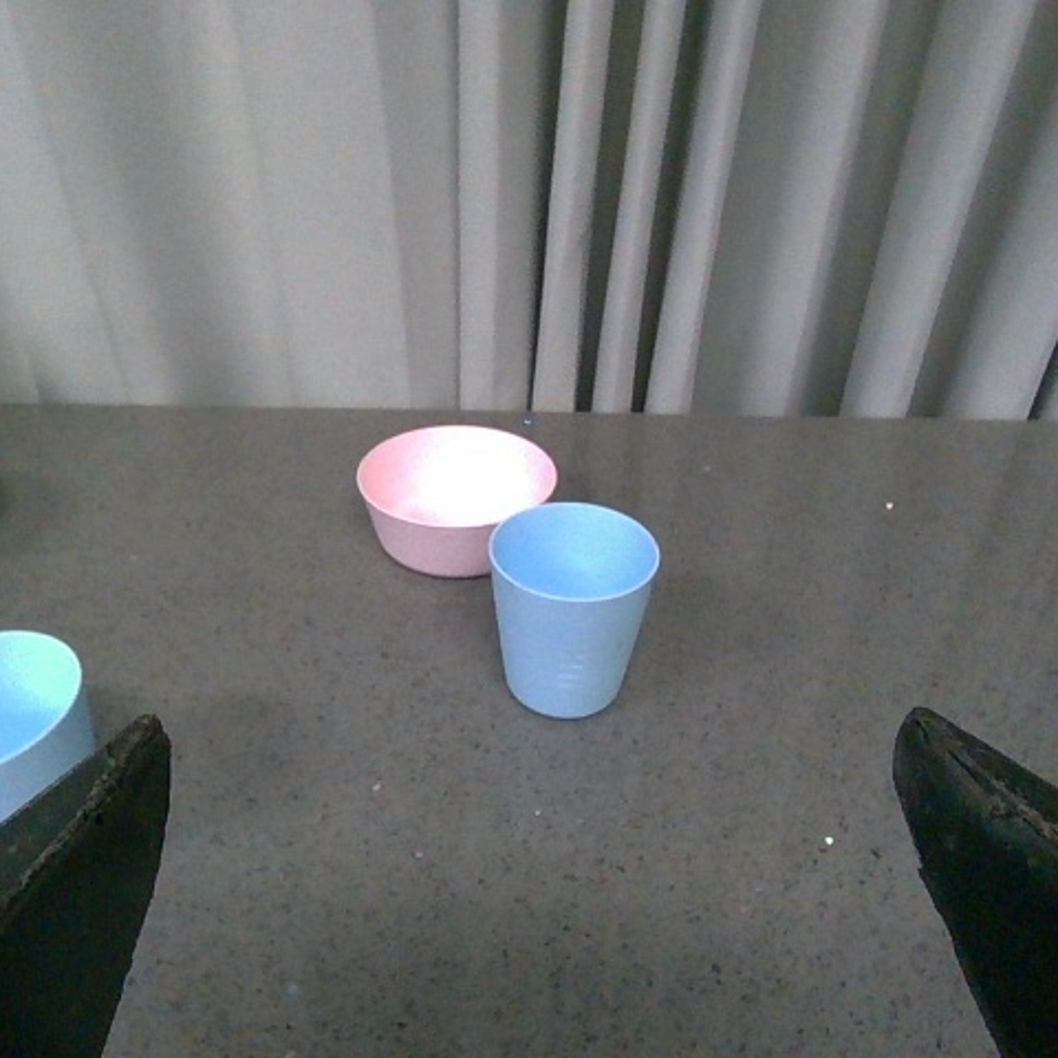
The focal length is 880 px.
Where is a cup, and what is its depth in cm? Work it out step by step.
Position in the image: (571, 563)
Endpoints: (574, 503), (574, 717)
Apparent size = 717 − 503 = 214 px
Real size ≈ 10.3 cm
Depth = focal length × real size / apparent size = 880 × 10.3 / 214 = 42.4 cm
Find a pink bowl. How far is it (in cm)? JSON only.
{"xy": [439, 486], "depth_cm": 57.8}
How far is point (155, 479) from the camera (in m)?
0.613
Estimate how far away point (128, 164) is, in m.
0.617
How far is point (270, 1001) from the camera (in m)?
0.305
